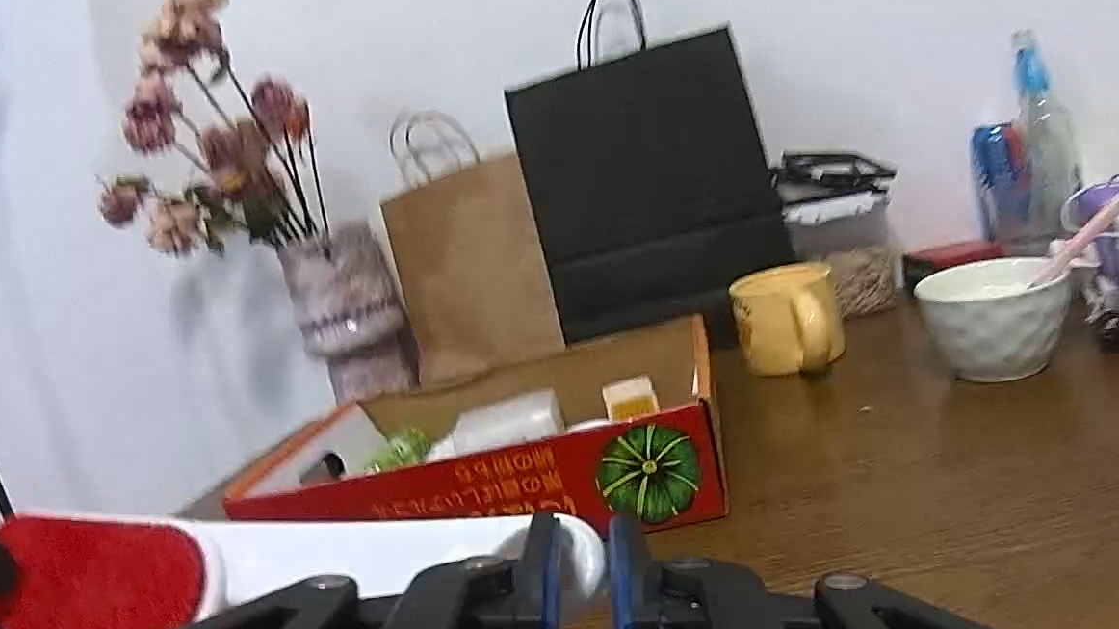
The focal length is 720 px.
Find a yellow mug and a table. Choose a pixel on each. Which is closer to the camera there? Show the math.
Yellow mug: pixel (786, 316), depth: about 58.9 cm
Table: pixel (1061, 512), depth: about 28.5 cm
Compare the depths: 28.5 < 58.9
Closer: table
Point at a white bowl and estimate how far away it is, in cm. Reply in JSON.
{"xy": [993, 316], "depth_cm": 42.3}
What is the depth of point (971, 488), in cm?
33.7
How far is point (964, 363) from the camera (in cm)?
46.2
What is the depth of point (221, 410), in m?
1.072
